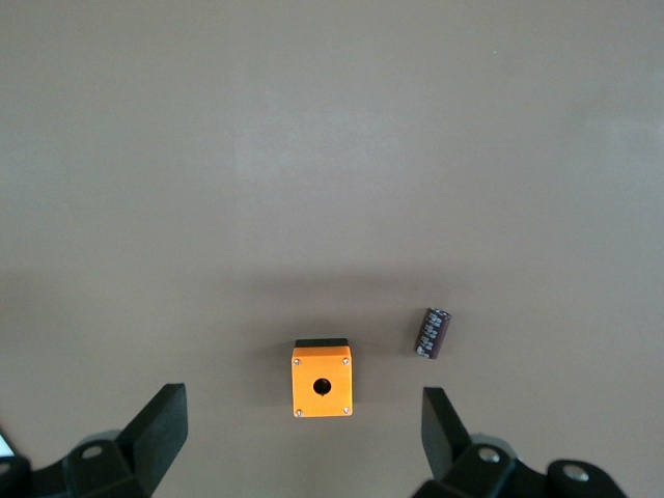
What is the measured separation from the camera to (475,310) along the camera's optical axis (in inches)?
21.27

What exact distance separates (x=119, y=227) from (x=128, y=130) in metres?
0.123

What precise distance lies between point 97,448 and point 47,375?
54.8cm

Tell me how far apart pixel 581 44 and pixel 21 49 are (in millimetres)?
685

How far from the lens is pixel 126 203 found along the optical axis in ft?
1.667

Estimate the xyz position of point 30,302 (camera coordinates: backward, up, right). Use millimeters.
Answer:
(-522, -68, -399)

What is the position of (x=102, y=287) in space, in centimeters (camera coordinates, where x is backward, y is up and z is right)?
(-52.2, -4.9, -30.4)

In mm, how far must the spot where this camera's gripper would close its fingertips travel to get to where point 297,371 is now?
332

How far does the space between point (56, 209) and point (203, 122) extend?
0.219m

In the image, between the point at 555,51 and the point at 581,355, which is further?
the point at 581,355

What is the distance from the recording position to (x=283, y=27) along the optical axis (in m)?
0.484

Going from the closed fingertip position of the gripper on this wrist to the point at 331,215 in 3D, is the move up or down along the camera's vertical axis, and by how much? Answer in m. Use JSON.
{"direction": "up", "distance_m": 0.105}

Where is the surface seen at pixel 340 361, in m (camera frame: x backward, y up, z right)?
(-0.483, -0.134, 0.007)

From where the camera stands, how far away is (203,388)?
545 millimetres

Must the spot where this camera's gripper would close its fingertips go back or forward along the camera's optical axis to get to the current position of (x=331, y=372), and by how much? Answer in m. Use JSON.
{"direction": "forward", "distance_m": 0.320}

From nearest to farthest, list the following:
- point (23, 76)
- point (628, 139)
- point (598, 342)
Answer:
point (23, 76) < point (628, 139) < point (598, 342)

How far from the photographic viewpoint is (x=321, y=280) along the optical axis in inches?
20.81

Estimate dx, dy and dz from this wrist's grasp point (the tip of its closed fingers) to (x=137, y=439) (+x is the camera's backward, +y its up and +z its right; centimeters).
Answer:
(5.0, 0.6, -4.5)

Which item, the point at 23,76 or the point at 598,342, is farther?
the point at 598,342

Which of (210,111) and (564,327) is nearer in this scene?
(210,111)

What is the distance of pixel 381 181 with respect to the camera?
1.683ft

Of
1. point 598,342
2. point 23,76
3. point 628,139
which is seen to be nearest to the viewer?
point 23,76

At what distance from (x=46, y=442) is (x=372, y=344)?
1.543 ft

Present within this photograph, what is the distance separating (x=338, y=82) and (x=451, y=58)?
0.144 metres

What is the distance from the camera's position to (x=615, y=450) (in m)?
0.575

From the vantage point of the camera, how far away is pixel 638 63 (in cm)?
50.2

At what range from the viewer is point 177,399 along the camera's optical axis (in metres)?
0.143
